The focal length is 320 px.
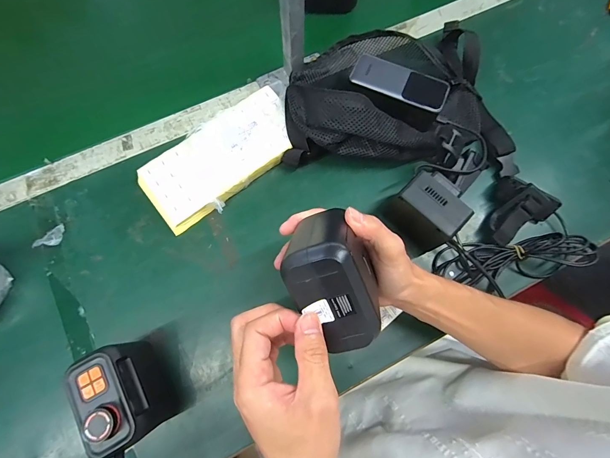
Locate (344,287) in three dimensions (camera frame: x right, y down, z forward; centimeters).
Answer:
(2.7, 4.0, 22.1)

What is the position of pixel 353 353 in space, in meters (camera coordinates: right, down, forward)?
(0.056, 0.146, 0.381)

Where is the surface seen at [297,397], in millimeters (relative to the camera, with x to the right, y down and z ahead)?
(-5, 107, 205)

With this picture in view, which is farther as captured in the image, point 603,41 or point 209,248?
point 603,41

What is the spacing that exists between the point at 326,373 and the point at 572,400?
0.708ft

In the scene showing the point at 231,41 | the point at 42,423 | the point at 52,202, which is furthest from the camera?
the point at 231,41

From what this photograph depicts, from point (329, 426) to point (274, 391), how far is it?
0.131 feet

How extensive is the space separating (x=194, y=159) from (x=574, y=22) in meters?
0.643

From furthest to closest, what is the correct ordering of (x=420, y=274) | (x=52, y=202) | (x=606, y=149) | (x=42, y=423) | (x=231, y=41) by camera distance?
(x=231, y=41) → (x=606, y=149) → (x=52, y=202) → (x=42, y=423) → (x=420, y=274)

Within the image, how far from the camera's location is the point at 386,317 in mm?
392

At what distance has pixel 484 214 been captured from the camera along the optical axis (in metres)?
0.436

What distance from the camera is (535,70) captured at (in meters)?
0.492

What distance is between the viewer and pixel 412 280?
29.3 cm

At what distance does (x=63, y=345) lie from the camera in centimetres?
36.9

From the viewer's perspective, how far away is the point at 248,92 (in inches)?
18.68

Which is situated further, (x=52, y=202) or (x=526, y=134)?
(x=526, y=134)

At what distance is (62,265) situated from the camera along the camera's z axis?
394 millimetres

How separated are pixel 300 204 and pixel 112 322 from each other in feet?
0.883

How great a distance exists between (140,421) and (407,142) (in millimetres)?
412

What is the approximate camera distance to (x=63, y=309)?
0.377 meters

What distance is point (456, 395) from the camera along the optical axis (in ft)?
1.251

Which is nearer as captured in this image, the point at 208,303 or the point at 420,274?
the point at 420,274

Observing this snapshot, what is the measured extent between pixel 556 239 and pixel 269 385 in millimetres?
383
